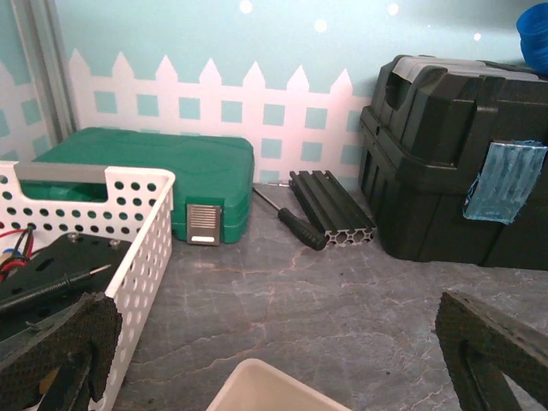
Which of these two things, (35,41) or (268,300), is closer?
(268,300)

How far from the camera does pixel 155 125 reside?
0.499 meters

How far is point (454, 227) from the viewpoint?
325 mm

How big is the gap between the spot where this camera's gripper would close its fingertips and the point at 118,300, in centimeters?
13.2

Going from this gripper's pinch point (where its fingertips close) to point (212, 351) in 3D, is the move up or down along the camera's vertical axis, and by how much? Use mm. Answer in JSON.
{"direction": "down", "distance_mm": 71}

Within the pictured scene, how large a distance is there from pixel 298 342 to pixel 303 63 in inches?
14.07

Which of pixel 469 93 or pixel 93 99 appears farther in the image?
pixel 93 99

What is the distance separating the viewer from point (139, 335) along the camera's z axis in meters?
0.244

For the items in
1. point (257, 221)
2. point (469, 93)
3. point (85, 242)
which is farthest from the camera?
point (257, 221)

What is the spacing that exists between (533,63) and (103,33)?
49.5 cm

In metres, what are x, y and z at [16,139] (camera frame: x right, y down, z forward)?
(-0.334, -0.089, 0.419)

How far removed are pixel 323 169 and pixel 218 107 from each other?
0.597 feet

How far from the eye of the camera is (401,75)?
0.349 metres

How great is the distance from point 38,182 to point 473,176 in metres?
0.403

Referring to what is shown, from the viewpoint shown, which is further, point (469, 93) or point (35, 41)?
point (35, 41)

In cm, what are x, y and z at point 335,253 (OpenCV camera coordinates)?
(6.0, 4.8, 36.1)

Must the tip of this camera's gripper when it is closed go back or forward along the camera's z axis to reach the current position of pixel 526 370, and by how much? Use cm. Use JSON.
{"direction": "back", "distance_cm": 3.4}

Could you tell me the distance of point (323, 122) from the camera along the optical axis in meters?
0.487

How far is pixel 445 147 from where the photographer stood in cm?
28.2

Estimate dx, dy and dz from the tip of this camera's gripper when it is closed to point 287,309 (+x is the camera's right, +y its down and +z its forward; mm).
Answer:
(6, 52, 191)

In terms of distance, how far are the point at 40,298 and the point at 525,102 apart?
40.3 cm

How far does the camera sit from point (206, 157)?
0.417 m

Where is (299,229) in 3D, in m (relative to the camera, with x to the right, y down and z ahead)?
(0.022, 0.023, 0.375)

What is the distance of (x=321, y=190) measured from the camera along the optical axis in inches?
17.56

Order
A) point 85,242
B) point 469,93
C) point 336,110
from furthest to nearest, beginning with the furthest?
point 336,110
point 85,242
point 469,93

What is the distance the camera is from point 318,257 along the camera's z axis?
0.353 meters

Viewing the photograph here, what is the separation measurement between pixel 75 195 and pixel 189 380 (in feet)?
0.711
